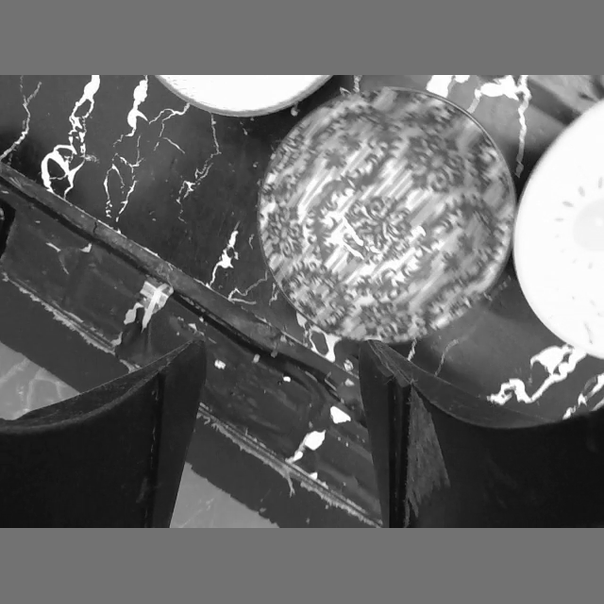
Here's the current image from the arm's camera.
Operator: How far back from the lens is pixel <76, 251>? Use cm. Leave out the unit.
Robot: 26.9
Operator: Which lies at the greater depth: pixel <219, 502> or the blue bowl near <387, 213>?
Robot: pixel <219, 502>
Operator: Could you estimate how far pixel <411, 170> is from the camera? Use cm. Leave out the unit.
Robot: 20.1
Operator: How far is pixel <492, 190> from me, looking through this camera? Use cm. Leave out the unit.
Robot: 16.8
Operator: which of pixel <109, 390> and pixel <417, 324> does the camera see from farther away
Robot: pixel <417, 324>
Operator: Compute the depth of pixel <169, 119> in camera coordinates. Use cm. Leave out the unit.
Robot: 23.4
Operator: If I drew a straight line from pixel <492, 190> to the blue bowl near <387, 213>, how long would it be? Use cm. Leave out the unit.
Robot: 6.0
